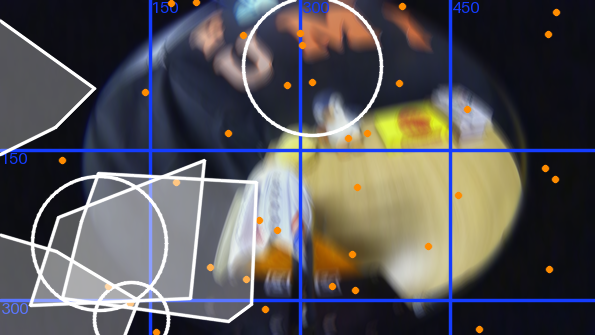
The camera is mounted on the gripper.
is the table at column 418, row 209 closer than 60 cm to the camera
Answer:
Yes
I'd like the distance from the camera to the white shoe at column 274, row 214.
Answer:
13.3 cm
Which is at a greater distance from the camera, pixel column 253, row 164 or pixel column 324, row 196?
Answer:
Pixel column 253, row 164
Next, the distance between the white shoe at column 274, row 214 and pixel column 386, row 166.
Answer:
39.6 cm
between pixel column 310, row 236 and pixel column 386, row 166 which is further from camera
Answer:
Pixel column 386, row 166
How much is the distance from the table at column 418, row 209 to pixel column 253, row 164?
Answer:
102.3 cm
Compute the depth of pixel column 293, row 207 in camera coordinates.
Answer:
14.4 cm
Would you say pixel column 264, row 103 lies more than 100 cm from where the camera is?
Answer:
No
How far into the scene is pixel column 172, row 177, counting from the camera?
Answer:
61.6 cm
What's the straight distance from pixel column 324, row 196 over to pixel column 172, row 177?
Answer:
80.5 cm
